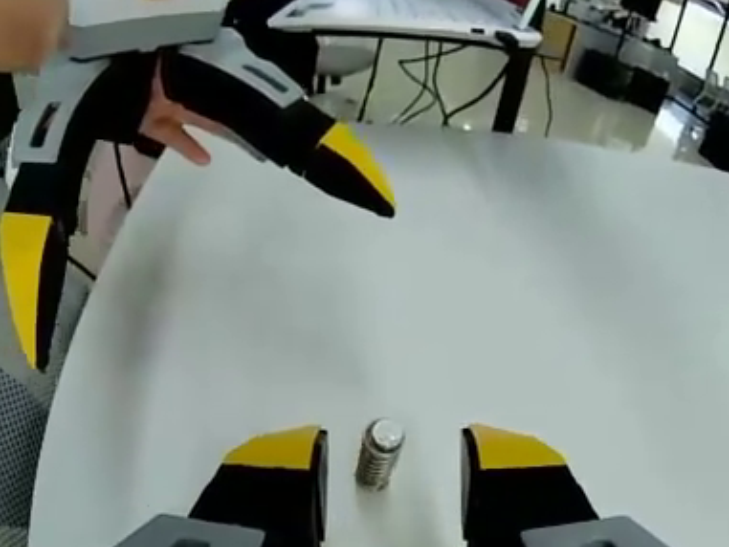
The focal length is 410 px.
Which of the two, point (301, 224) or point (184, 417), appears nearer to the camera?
point (184, 417)

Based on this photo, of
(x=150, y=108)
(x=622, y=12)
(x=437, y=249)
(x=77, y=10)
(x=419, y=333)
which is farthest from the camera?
(x=622, y=12)

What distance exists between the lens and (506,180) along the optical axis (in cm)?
41.5

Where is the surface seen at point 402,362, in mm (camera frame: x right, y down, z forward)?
(22, 53, 235)

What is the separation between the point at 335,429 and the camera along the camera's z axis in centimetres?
19.9

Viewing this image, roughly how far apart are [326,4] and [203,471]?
0.449m

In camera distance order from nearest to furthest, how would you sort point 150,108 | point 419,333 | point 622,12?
point 150,108 < point 419,333 < point 622,12

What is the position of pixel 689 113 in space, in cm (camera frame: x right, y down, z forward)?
(394.5, -190.4, 345.7)

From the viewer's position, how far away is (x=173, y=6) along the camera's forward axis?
13.1cm

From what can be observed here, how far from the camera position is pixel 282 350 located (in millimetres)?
233

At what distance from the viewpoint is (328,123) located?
7.23 inches

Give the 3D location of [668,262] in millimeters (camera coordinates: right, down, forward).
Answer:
(318, -8, 338)

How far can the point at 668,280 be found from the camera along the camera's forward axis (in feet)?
1.042

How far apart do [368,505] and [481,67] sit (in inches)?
152.15

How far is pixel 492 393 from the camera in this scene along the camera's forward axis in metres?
0.223

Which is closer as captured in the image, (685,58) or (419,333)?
(419,333)

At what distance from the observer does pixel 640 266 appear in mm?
326

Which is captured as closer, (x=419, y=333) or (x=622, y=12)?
(x=419, y=333)

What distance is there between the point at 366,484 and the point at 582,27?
16.728 feet

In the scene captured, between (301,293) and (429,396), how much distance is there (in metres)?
0.108

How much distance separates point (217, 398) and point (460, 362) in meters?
0.143

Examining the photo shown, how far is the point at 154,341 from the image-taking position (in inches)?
8.83

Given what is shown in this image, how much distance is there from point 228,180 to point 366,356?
0.740ft
